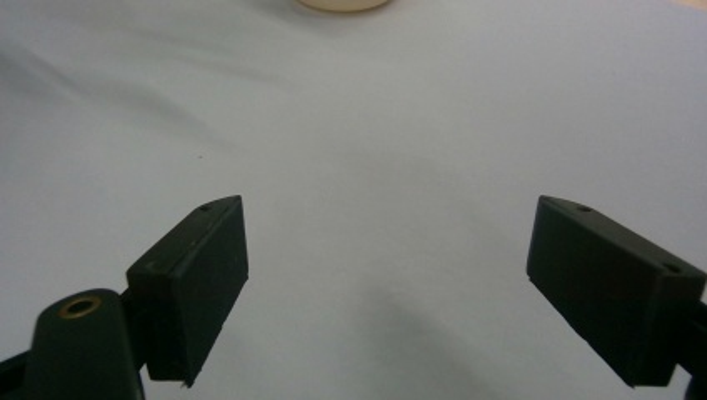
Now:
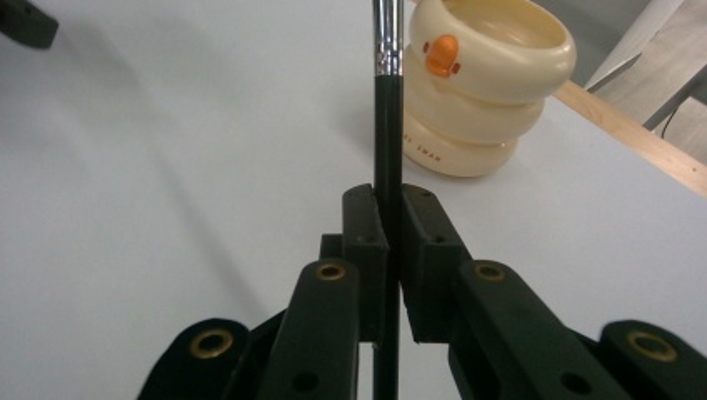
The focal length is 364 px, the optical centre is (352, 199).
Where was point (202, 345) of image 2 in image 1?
on the gripper
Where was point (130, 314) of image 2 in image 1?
[62, 161]
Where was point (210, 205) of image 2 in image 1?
[124, 77]
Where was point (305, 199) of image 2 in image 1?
[213, 55]
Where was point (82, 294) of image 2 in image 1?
[15, 157]
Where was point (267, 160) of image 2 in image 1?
[173, 37]
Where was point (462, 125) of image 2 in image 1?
out of view
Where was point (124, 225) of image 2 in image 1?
[44, 106]
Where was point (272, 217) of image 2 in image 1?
[183, 74]
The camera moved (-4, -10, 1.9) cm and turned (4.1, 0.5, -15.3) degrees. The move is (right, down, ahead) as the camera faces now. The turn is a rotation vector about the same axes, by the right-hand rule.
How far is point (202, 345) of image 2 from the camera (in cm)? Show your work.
In image 1: it moves with the camera, so can't triangulate
Depth by eye ≈ 5.8 cm
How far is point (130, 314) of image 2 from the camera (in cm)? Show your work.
In image 1: (62, 161)
Lens distortion: small
Without the rotation = (62, 161) rotated by (-4.1, -0.5, 15.3) degrees = (77, 112)
Shift in y = 112 - 314 = -202 px
Pixels from centre = 112 - 199 = -87 px
Depth = (focal length * move down - pixels from centre * move ahead) / shift = (364 * (-10) - (-87) * 1.9) / (-202) = (-3640 - (-165.3)) / (-202) = -3474.7 / (-202) = 17.2 cm
